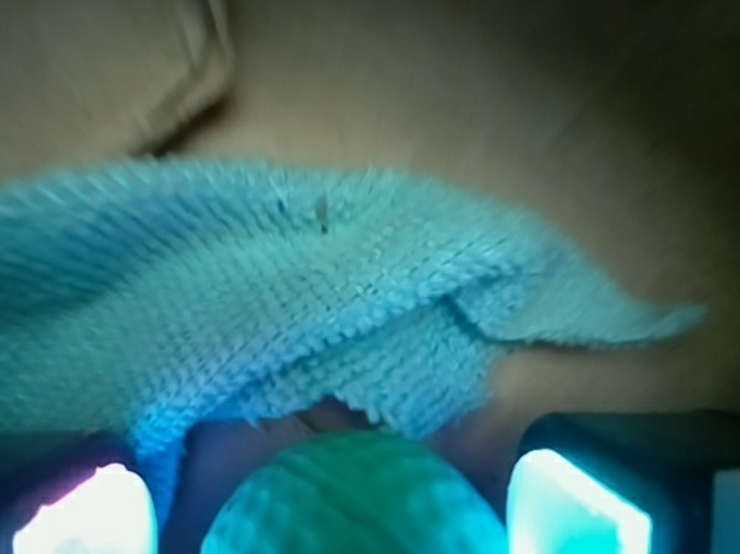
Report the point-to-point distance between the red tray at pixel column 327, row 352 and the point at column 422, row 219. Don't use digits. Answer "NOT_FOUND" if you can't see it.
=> NOT_FOUND
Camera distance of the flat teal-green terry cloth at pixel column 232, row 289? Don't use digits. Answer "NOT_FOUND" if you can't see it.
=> seven centimetres
